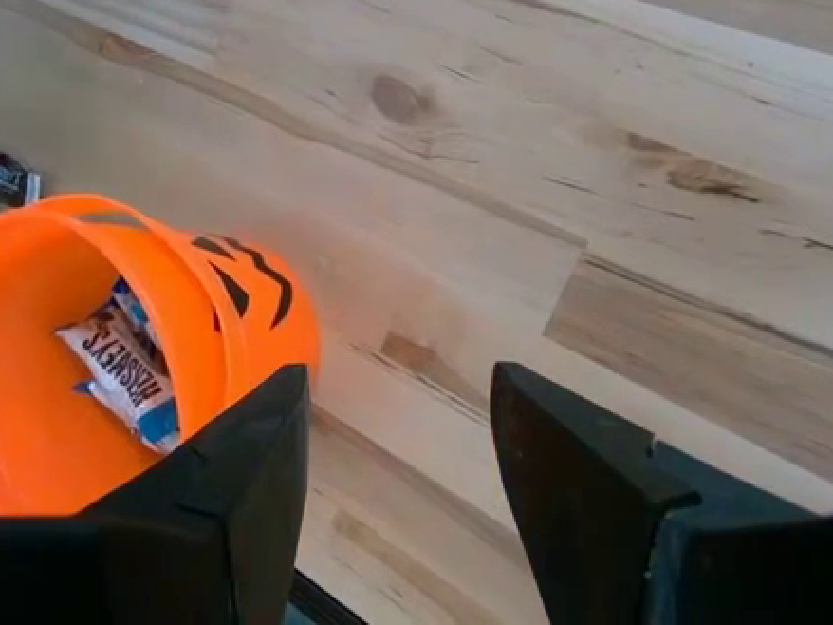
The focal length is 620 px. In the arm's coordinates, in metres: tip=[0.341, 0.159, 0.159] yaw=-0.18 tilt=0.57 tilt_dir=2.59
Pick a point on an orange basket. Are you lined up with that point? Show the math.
Orange basket: at (8, 350)
Where the gripper would land: (587, 273)
Error right in the image ≈ -0.237 m
Error up in the image ≈ -0.040 m
Image right, in the arm's axes = (cos(yaw), sin(yaw)) = (cos(-0.18), sin(-0.18)) = (0.984, -0.179)
Image up, in the arm's axes = (-sin(yaw), cos(yaw)) = (0.179, 0.984)
Move = error right * image right + error up * image up = -0.237 * (0.984, -0.179) + (-0.040) * (0.179, 0.984) = (-0.240, 0.003) m
Target = tip + move = (0.341, 0.159) + (-0.240, 0.003) = (0.101, 0.162) m
Length of the move = sqrt((-0.240)^2 + 0.003^2) = 0.240 m
Lined up (within 0.02 m)? 0.240 >= 0.02, so no
